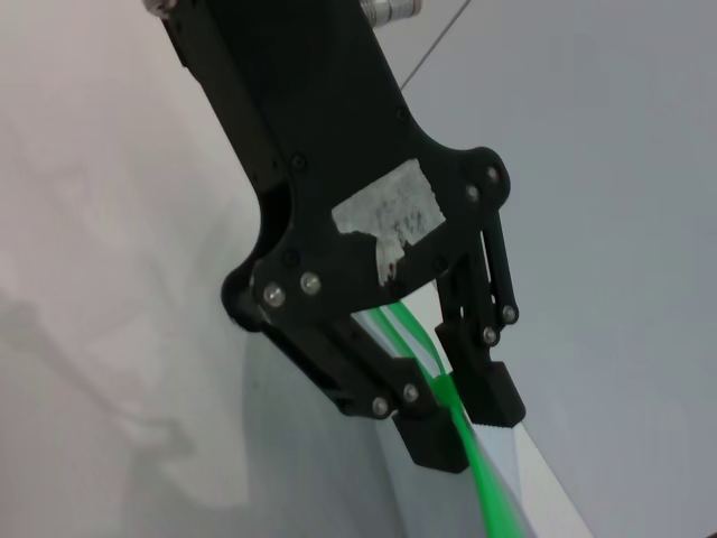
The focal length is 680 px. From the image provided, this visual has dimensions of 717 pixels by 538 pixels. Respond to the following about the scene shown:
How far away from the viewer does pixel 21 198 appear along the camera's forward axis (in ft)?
1.122

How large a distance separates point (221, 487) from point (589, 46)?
0.380 m

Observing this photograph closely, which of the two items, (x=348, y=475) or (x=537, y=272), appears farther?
(x=537, y=272)

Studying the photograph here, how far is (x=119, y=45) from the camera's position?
0.477 meters

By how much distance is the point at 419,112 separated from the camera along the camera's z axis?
1.923 feet

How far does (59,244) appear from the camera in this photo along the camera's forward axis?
1.109 ft

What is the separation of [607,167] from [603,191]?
0.053 ft

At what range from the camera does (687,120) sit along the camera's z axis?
1.424 ft

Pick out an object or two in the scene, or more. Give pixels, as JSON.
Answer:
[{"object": "zipper strip", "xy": [484, 494]}]

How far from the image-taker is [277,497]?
0.319 meters

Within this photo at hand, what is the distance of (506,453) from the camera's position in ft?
1.519

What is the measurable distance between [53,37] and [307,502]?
13.06 inches

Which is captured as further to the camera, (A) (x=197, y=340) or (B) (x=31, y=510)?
(A) (x=197, y=340)

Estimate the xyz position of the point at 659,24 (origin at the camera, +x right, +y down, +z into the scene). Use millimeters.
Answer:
(192, -161, 448)

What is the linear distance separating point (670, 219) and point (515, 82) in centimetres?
16.0

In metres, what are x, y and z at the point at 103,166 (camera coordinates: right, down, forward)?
(-0.151, -0.060, 0.393)

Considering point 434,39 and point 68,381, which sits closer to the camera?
point 68,381

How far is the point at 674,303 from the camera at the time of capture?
1.418 ft
